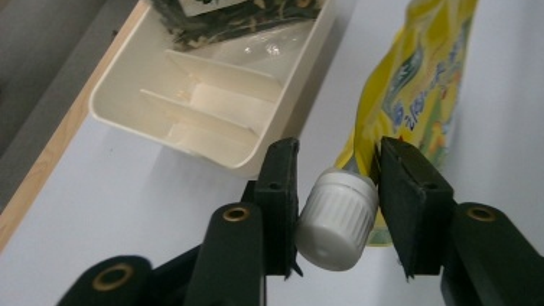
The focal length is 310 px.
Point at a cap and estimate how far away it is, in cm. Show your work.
Position in the image: (338, 214)
Opposite edges: (319, 264), (354, 173)
Size in the image = √((354 - 319)² + (264 - 173)²) = 97 px
Actual size ≈ 2.8 cm
Distance = focal length · actual size / size in the image = 310 · 2.8 / 97 = 8.9 cm
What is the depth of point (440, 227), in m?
0.073
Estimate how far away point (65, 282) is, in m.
0.304
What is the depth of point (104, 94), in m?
0.266
